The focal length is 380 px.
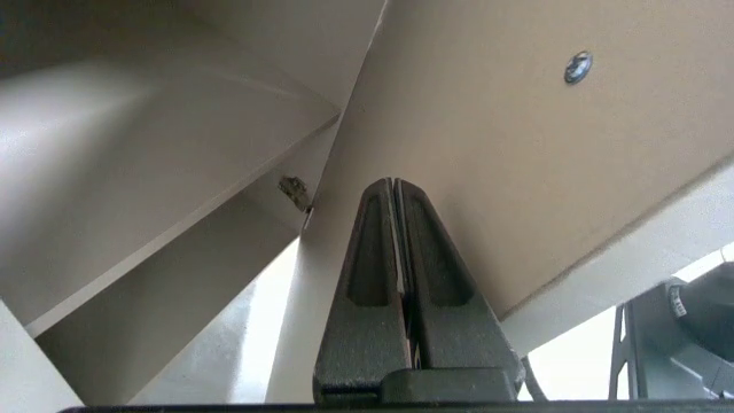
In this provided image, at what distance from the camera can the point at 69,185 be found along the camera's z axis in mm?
298

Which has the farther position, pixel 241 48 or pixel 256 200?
pixel 256 200

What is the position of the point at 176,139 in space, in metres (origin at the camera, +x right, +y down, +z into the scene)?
(-0.190, -0.069, 0.370)

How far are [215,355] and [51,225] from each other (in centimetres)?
44.0

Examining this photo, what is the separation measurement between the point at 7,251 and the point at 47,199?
0.165 ft

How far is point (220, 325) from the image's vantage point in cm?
67.4

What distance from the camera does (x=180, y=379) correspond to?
1.966 ft

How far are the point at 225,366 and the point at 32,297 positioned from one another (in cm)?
44.8

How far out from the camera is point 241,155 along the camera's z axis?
39.2 centimetres

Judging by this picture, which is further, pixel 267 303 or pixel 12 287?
pixel 267 303

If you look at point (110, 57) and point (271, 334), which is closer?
point (110, 57)

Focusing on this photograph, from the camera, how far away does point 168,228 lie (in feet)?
1.014

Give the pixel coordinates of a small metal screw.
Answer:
(578, 67)

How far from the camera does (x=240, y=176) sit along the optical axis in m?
0.375

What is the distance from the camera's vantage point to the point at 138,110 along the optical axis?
0.373 meters

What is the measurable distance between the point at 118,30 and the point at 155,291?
0.342 m

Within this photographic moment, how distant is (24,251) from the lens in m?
0.255

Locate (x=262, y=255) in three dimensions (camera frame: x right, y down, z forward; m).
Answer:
(-0.178, 0.079, 0.636)
